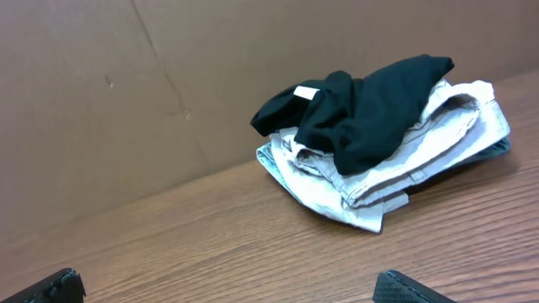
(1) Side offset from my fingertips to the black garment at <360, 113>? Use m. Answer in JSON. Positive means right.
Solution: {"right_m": 0.151}
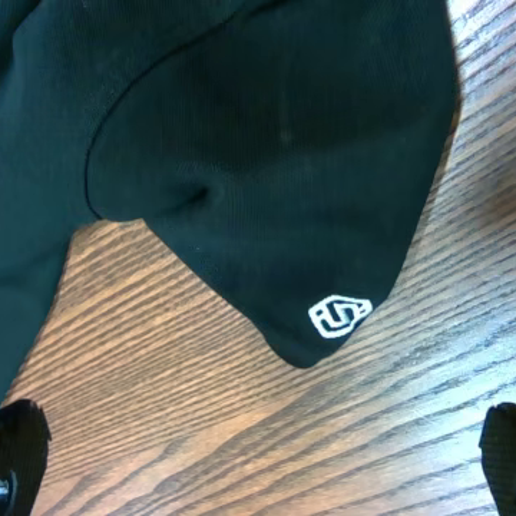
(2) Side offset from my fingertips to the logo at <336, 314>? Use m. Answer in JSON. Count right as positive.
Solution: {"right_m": 0.021}
